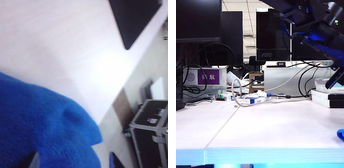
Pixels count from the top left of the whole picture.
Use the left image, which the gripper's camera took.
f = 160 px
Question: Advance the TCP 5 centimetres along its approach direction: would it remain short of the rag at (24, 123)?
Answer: no

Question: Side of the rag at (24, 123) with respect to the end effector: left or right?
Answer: The answer is left.

